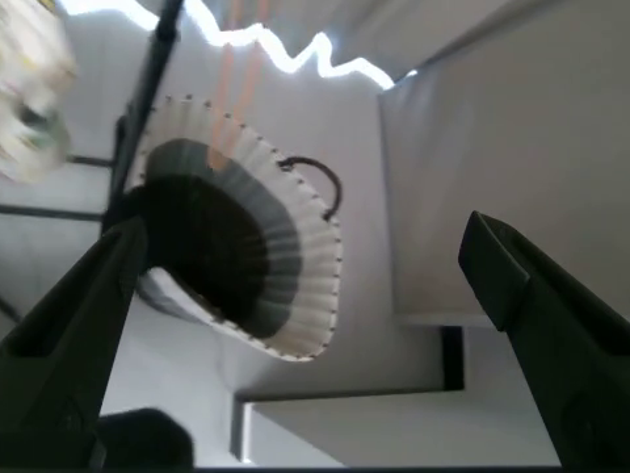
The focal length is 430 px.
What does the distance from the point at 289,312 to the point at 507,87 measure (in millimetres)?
832

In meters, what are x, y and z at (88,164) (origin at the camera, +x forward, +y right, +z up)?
(1.004, -0.563, 0.179)

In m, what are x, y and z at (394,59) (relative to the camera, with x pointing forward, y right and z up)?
(1.400, 0.251, 0.571)

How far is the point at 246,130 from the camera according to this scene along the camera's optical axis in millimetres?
764

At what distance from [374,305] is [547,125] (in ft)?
2.26

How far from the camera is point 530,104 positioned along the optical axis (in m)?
1.12

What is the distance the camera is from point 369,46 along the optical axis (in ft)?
4.40

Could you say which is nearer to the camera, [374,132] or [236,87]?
[236,87]

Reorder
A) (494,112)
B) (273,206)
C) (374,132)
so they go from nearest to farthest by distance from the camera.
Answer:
(273,206), (494,112), (374,132)

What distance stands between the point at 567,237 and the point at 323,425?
702mm

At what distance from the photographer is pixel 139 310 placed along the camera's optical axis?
1.03m

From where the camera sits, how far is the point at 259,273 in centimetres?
106.2

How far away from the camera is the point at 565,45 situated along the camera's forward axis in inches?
42.05

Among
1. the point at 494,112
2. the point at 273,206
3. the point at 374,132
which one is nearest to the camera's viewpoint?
the point at 273,206

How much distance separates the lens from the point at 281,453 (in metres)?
0.87

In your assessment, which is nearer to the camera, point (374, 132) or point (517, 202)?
point (517, 202)

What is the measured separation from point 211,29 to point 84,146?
49.7 centimetres

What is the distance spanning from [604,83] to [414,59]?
0.56 meters

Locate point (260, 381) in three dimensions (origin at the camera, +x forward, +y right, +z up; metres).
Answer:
(1.170, -0.154, -0.399)

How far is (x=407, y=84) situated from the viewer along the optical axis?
4.752ft

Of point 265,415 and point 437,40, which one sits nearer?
point 265,415

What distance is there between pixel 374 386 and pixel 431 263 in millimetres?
421

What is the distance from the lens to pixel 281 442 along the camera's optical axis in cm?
87.6
